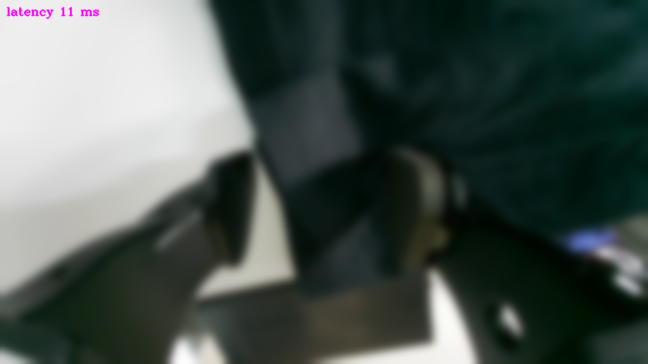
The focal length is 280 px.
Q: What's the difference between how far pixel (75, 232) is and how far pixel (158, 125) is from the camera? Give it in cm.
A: 2.5 cm.
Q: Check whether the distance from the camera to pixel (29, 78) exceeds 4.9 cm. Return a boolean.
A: True
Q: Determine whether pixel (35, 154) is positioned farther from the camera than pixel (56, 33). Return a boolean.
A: True
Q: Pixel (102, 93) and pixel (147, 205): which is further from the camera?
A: Pixel (147, 205).
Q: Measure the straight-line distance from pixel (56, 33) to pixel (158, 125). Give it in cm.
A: 4.5 cm.
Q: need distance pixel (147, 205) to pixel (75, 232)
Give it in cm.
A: 4.5 cm.
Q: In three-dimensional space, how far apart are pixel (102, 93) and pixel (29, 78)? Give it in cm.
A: 2.8 cm.
